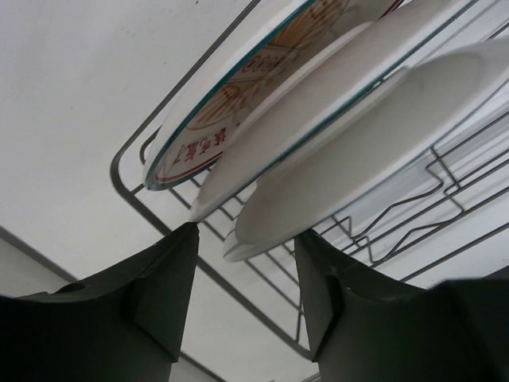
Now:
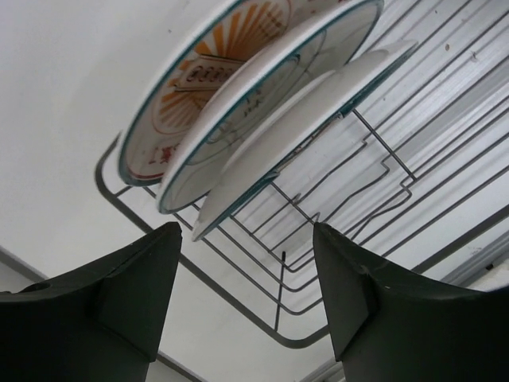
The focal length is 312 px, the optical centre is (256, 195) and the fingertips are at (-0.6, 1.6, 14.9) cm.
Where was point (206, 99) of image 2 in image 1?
[242, 88]
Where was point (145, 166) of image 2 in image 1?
[170, 167]
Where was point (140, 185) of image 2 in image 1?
[164, 189]
